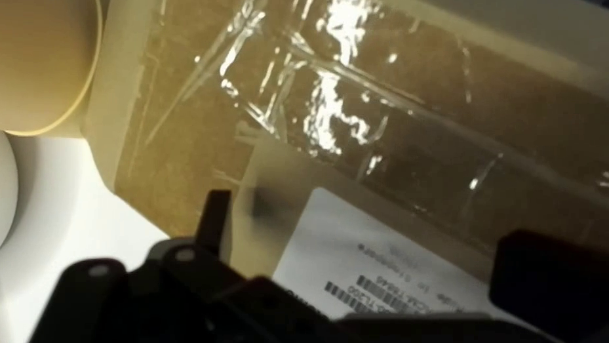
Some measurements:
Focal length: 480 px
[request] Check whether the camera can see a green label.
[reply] no
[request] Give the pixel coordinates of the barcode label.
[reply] 356,269
